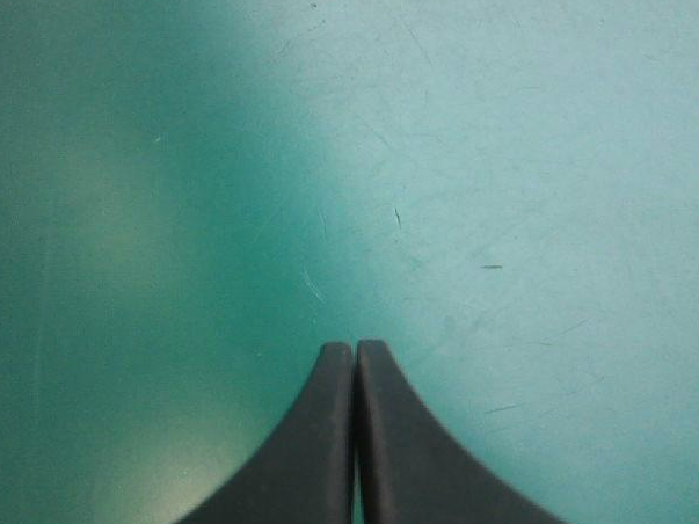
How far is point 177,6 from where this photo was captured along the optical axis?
326 millimetres

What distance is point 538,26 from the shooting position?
291 mm

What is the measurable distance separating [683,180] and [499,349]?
115 millimetres

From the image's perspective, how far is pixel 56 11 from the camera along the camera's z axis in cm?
33.7

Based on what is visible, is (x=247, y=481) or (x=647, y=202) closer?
(x=247, y=481)

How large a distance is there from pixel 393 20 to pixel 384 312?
6.26 inches

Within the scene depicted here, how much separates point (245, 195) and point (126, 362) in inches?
3.81

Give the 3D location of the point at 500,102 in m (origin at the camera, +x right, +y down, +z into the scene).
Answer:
(0.075, -0.080, 0.283)

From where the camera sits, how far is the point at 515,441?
243mm

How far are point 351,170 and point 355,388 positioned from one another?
0.647 ft

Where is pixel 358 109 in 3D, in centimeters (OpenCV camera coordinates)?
(0.5, -7.9, 29.2)

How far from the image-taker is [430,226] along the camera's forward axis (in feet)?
0.89

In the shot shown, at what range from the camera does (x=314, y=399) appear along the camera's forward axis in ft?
0.30

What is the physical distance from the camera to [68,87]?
32.0cm

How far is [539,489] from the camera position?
23.7cm

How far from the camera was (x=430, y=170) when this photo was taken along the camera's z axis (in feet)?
0.91

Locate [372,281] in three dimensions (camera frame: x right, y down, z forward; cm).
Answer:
(1.1, 0.9, 26.7)

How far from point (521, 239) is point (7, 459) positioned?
255 millimetres

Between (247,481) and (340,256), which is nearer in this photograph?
(247,481)

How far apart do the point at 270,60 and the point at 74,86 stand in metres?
0.11
